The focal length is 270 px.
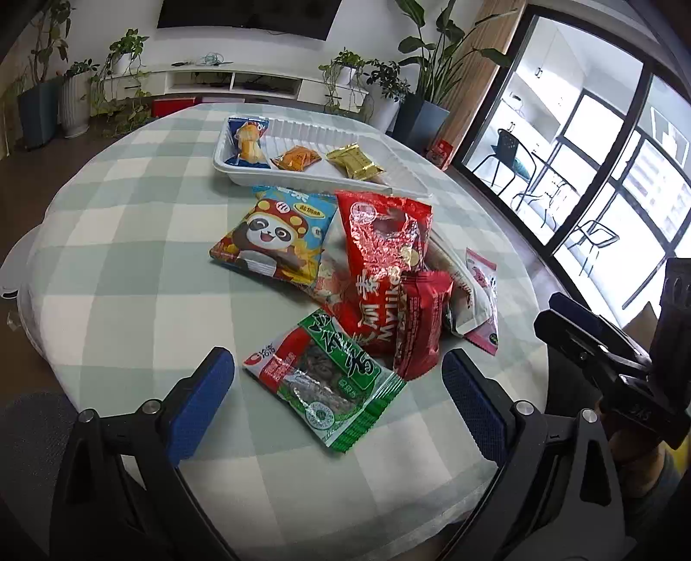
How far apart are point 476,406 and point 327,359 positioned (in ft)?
0.294

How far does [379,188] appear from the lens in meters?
0.294

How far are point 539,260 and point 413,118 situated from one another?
5.419 feet

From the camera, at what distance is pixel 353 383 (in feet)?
0.468

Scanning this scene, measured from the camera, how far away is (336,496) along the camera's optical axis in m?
0.102

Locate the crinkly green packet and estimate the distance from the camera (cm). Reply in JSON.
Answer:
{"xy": [325, 382], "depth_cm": 14.1}

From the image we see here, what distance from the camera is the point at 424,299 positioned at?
14.8 centimetres

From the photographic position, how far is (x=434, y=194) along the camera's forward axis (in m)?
0.422

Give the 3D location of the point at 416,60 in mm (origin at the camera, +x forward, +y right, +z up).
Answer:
(1718, 710, 1932)

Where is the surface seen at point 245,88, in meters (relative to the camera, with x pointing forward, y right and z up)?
(1.524, -0.670, 1.393)

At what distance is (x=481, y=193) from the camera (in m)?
2.342

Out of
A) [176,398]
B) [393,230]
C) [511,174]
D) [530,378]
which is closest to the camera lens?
[176,398]

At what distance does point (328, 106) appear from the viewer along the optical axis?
173.6cm

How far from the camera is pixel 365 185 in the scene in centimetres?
28.8

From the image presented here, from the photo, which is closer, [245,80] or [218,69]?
[218,69]

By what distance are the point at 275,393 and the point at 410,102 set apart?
2461mm

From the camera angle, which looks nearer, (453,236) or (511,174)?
(453,236)

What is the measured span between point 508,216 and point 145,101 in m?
3.217
